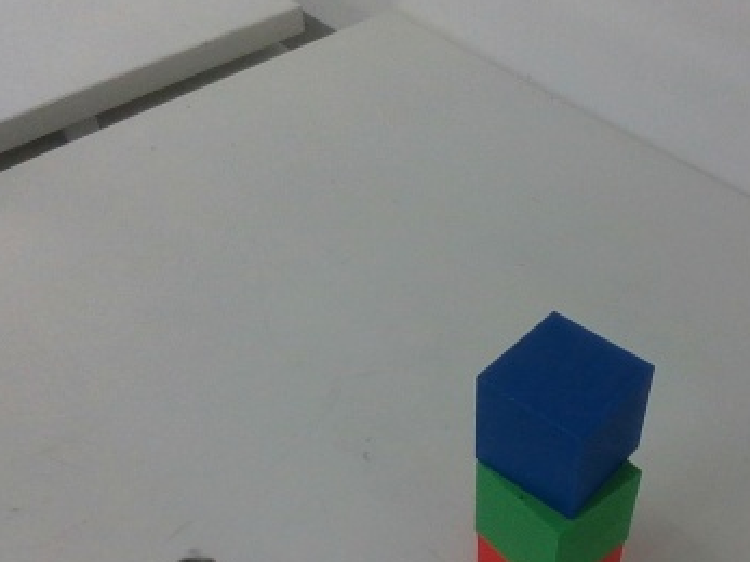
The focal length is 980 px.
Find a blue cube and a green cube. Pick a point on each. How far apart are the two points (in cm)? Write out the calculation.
Blue cube: at (563, 387), depth ≈ 36.9 cm
Green cube: at (550, 545), depth ≈ 40.4 cm
Offset across the image ≈ 6.6 cm
Depth offset = 40.4 - 36.9 = 3.5 cm
Total distance = √(offset across the image² + depth offset²) = √(6.6² + 3.5²) = 7.5 cm
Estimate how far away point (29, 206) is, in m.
0.674
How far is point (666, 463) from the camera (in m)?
0.536
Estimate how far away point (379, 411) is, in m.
0.555
